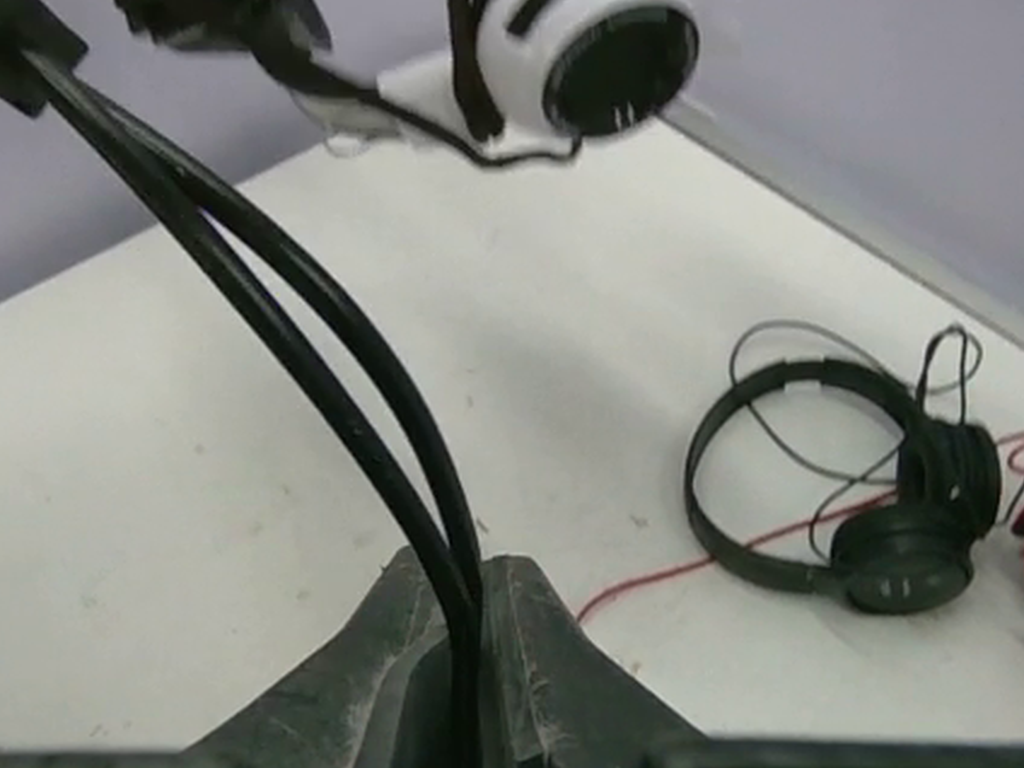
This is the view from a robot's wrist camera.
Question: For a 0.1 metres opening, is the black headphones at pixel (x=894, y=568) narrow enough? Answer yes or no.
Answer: No

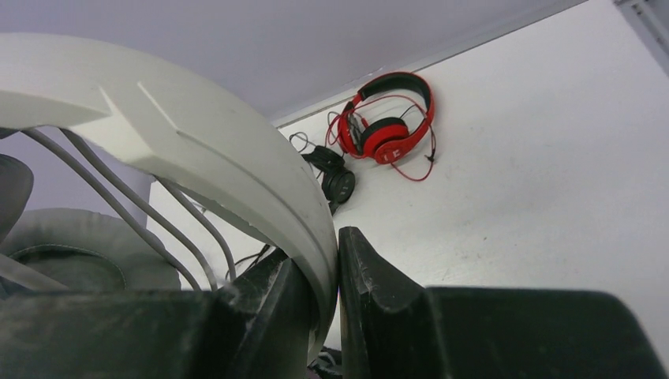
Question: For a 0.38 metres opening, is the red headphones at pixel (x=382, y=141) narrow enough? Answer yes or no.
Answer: Yes

